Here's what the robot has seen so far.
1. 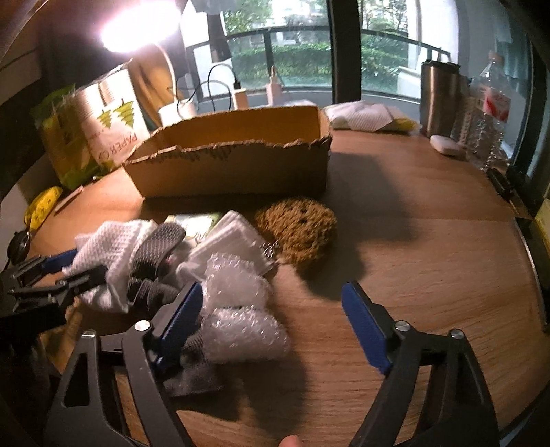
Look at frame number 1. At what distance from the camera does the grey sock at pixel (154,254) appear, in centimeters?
I'd say 13.8 cm.
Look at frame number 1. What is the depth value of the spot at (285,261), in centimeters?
17.4 cm or so.
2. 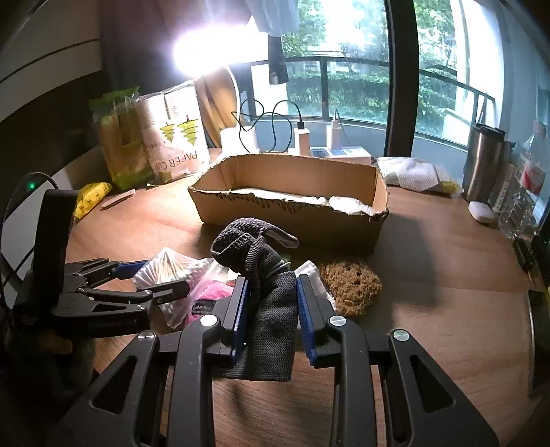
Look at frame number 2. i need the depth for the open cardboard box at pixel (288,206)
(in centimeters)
It's 23.0 cm away.
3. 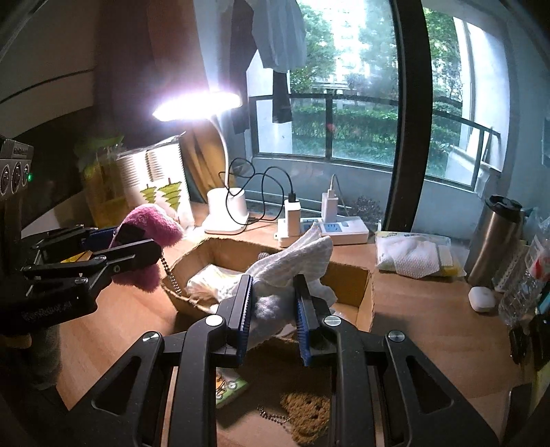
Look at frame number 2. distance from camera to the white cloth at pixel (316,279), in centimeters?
Estimated at 18.5 cm.
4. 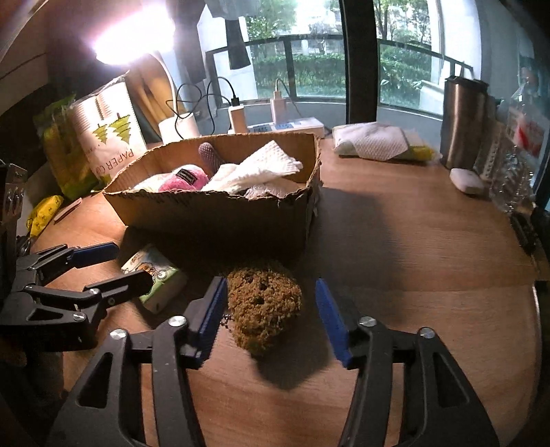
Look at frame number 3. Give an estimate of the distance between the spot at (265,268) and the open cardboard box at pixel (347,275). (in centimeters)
Approximately 19.0 cm.
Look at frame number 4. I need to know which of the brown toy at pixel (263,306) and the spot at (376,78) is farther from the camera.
The spot at (376,78).
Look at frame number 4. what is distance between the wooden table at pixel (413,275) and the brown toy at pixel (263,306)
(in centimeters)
~13.1 cm
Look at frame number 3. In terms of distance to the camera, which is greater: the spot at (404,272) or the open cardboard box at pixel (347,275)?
The spot at (404,272) is more distant.
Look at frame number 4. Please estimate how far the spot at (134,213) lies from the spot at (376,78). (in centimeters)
I get 51.3 cm.
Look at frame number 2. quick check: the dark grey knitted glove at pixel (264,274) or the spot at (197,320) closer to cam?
The nearer one is the spot at (197,320).
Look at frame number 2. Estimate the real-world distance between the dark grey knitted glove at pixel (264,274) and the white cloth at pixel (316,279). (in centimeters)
Roughly 8.2 cm in a straight line.
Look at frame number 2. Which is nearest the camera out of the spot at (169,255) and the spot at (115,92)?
the spot at (169,255)
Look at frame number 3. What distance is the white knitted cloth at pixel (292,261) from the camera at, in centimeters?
Roughly 11.0 cm from the viewpoint.
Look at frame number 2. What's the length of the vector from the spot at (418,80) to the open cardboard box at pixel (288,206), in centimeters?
I'd say 48.6 cm.
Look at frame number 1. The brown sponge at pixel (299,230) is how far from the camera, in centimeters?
That's 15.9 cm.
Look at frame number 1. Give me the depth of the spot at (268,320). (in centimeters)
Its depth is about 11.6 cm.
